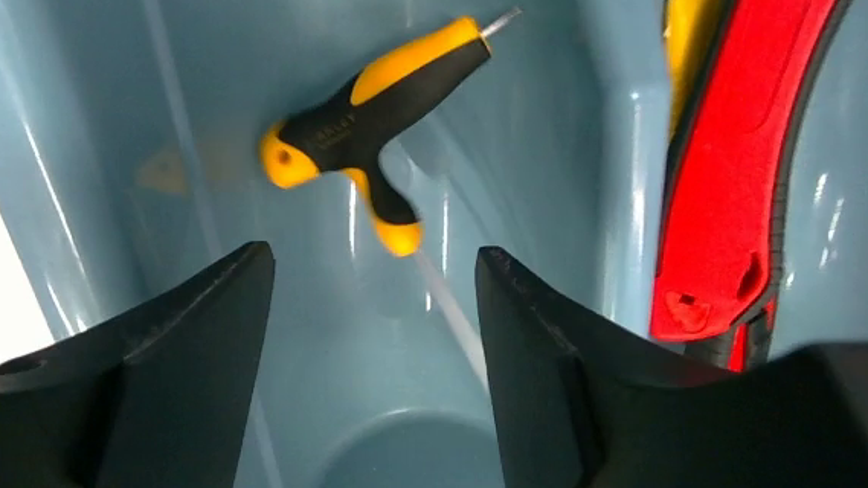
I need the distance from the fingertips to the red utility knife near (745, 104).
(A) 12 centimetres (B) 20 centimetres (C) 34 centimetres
A
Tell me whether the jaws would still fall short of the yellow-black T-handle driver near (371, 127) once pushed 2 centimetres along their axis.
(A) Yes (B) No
A
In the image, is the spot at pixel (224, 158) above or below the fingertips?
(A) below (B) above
B
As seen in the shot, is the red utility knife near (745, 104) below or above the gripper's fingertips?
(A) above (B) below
A
